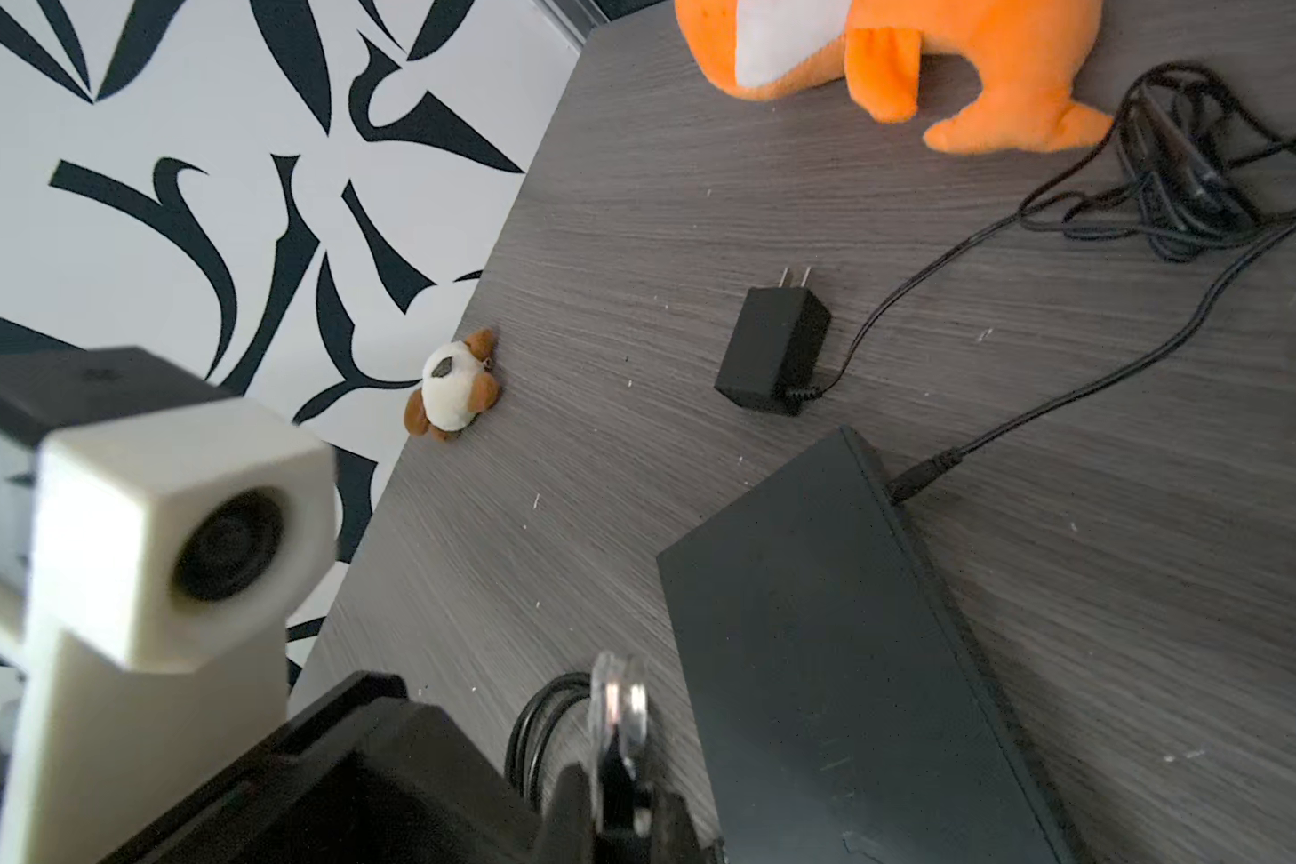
The answer for where the switch is vertically in the image relative to the orange plush shark is down.
For the orange plush shark to be centred across the width of the image, it must move to the left.
The side of the image the thin power lead must move toward to reach the small brown plush is the left.
The switch is placed, relative to the plug, to the right in this shot.
the depth move for the small brown plush to reach the switch, relative to the camera, is closer
